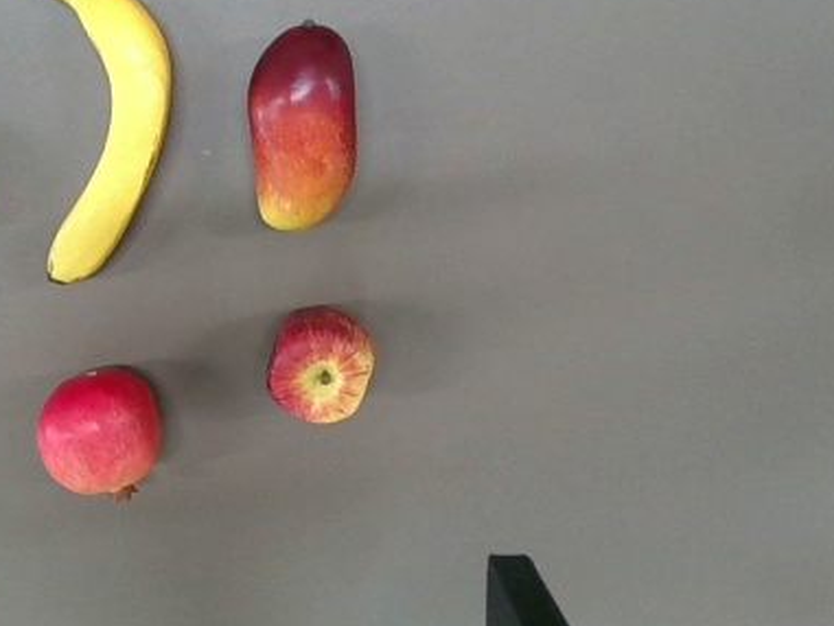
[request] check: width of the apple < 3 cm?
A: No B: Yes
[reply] A
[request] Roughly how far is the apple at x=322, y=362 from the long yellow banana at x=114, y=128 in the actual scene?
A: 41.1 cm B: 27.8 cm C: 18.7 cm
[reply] C
